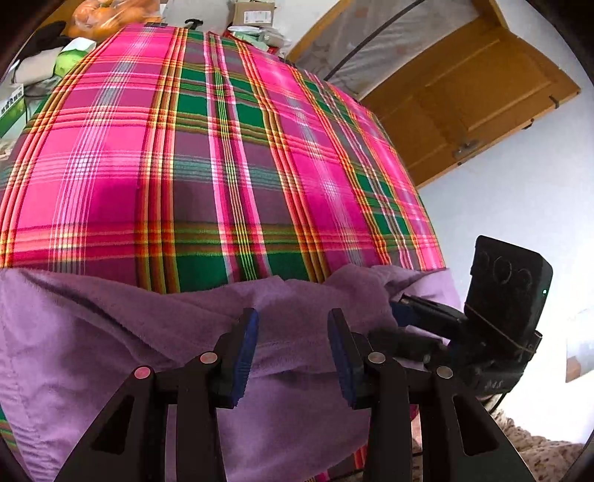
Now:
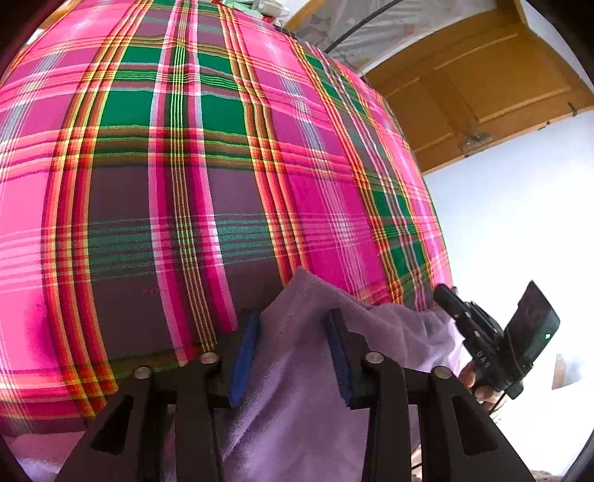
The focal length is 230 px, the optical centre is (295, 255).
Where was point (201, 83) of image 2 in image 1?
[235, 97]
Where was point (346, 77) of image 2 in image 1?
[338, 97]
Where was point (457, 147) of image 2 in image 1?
[450, 156]
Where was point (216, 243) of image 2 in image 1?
[248, 177]
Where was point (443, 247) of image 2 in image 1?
[431, 232]
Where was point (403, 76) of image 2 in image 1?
[398, 96]
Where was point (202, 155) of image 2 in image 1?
[239, 135]
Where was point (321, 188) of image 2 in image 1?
[314, 163]
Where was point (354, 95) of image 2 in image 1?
[344, 110]
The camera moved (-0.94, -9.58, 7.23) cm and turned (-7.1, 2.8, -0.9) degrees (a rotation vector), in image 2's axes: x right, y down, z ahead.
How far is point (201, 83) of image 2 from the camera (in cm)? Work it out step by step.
In image 1: (235, 97)
Lens distortion: too large to triangulate
Estimated depth ≈ 13.9 cm
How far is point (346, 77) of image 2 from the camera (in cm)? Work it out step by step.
In image 1: (338, 97)
Lens distortion: too large to triangulate
Estimated depth ≈ 35.8 cm
